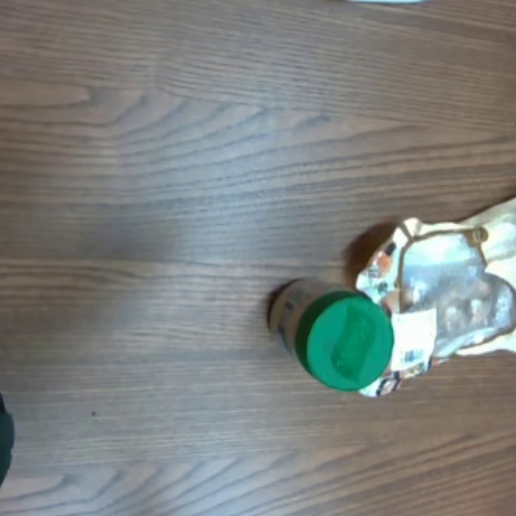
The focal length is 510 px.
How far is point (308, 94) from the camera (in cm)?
40.6
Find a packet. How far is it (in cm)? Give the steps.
Location: (460, 278)
Edge pixels: (438, 223), (466, 352)
Apparent span = √((466 − 438)² + (352 − 223)²) = 132 px
Actual span ≈ 12.3 cm
Depth = focal length × actual span ÷ apparent span = 510 × 12.3 ÷ 132 = 47.5 cm
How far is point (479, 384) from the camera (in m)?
0.479
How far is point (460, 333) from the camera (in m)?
0.452
